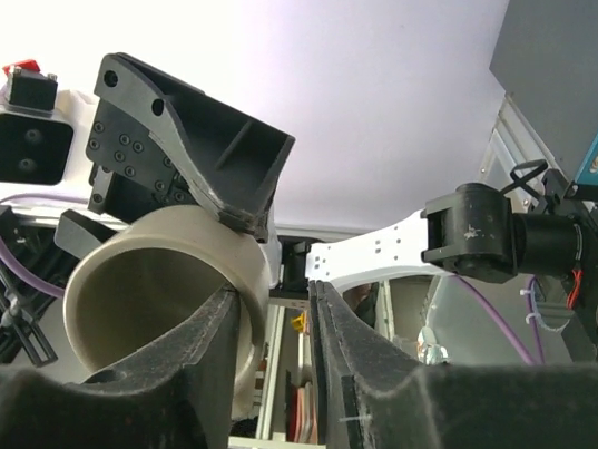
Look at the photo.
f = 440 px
depth of the point at (531, 89) (meters) = 0.481
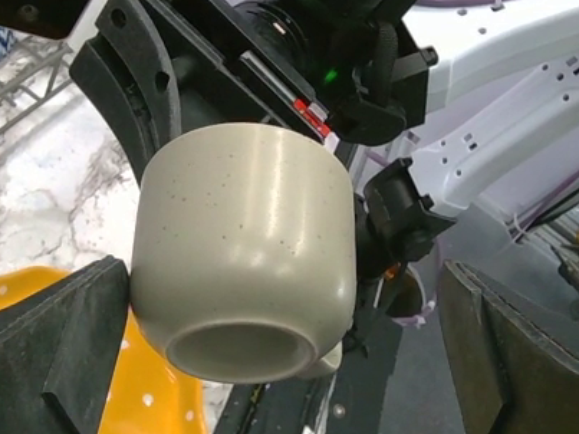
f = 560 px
depth of the point at (22, 132) (meters) = 0.520
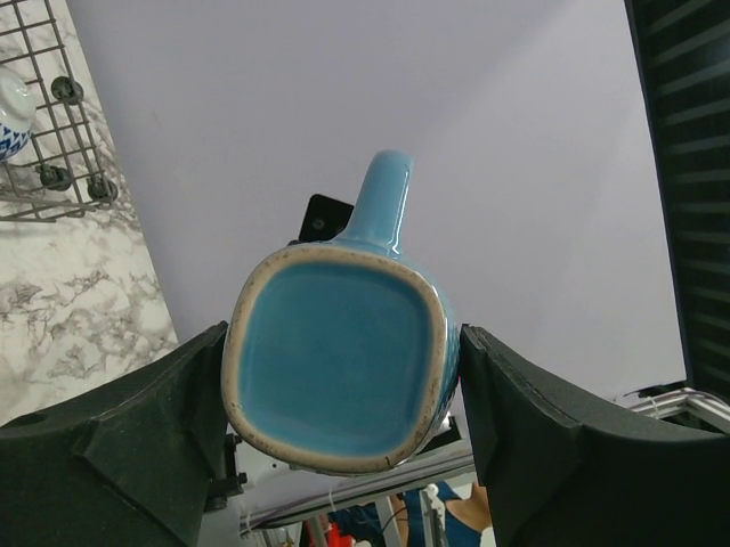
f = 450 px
depth of the point at (488, 375) (meters) = 0.114
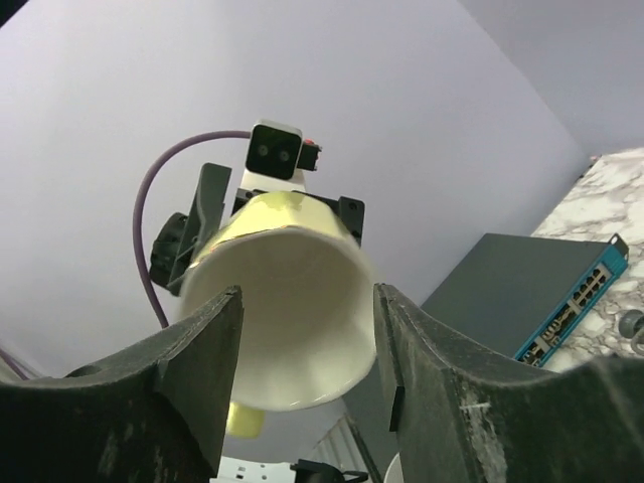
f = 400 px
depth of the point at (364, 370) (meters) = 0.165
